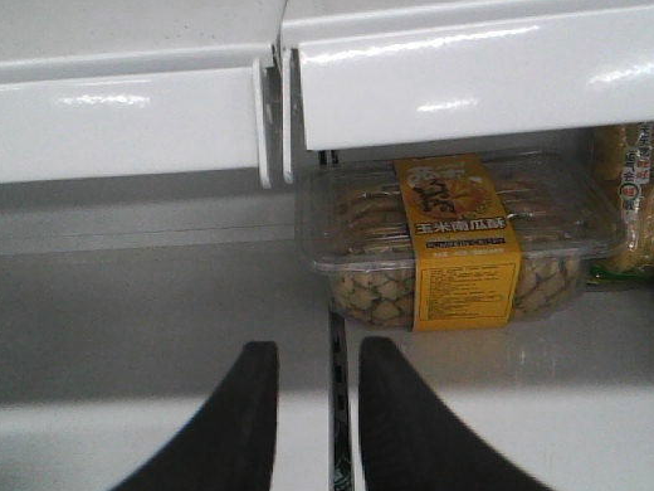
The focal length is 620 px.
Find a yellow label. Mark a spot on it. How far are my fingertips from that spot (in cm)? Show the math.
Where the fingertips would meet: pixel (314, 384), depth ≈ 12.0 cm
Yellow label: pixel (464, 251), depth ≈ 43.5 cm
Forward = object depth − fingertip depth = 43.5 − 12.0 = 31.5 cm
Right of the fingertips ≈ 10.5 cm
Down from the fingertips ≈ -1.4 cm
Total distance = √(forward² + right² + down²) = √(31.5² + 10.5² + (-1.4)²) = 33.2 cm
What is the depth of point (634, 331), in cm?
48.3
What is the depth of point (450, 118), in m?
0.165
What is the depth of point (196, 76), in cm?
17.8
